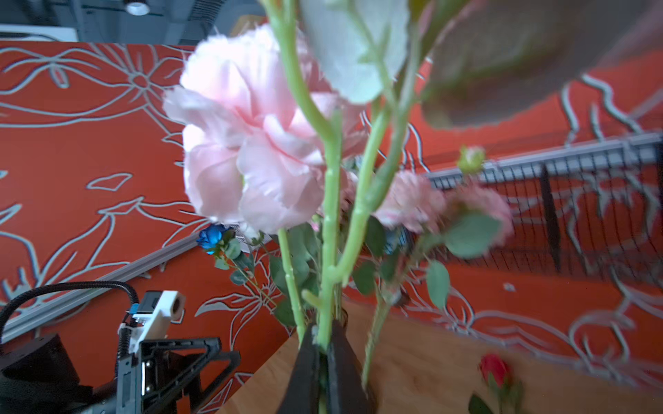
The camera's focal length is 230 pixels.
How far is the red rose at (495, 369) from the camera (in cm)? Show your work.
Physical size: about 5.3 cm
Opposite edges: (484, 381), (504, 361)
Apparent size = sqrt((504 - 484)^2 + (381 - 361)^2) = 28 px
Depth = focal length * physical size / apparent size = 230 * 5.3 / 28 = 43.5 cm
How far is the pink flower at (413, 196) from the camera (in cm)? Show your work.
Physical size: about 4.8 cm
Opposite edges: (404, 225), (421, 175)
Apparent size = sqrt((421 - 404)^2 + (225 - 175)^2) = 53 px
Depth = focal length * physical size / apparent size = 230 * 4.8 / 53 = 20.8 cm
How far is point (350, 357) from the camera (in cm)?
7.4
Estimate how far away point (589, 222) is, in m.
0.383
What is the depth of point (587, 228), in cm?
38.7
